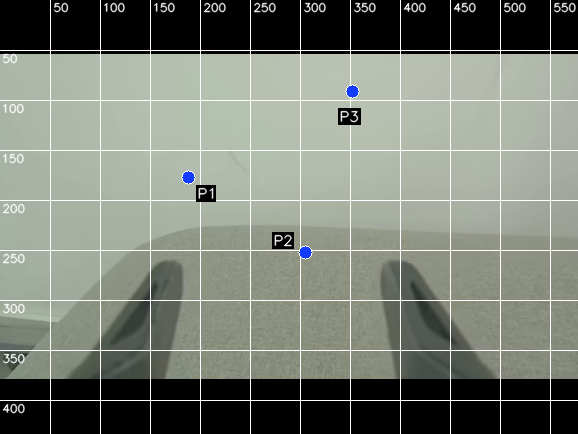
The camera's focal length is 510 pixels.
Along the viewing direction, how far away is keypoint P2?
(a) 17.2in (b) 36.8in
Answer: (a)
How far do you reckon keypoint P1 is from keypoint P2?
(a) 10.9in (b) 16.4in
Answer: (a)
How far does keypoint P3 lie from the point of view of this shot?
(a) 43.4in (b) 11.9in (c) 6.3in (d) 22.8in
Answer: (d)
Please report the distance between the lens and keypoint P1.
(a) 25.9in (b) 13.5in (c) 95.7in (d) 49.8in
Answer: (a)
